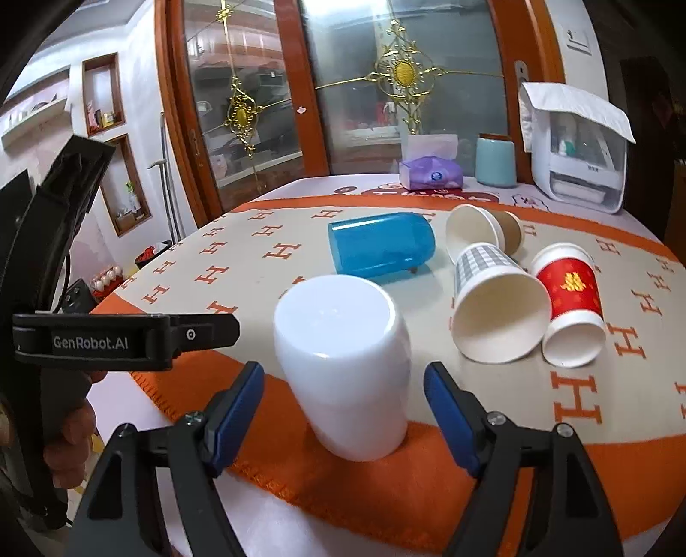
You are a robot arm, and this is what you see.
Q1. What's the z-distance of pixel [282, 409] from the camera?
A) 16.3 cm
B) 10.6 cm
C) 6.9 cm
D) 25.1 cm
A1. A

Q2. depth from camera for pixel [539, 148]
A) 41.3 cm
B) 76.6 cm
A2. A

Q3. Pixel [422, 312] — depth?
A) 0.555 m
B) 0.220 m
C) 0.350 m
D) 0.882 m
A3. B

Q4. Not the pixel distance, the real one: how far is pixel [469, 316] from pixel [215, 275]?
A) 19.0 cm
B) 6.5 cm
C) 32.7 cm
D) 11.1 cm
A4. C

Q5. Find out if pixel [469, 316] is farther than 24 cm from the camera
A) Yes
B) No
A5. B

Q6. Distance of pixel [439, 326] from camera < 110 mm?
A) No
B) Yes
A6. A

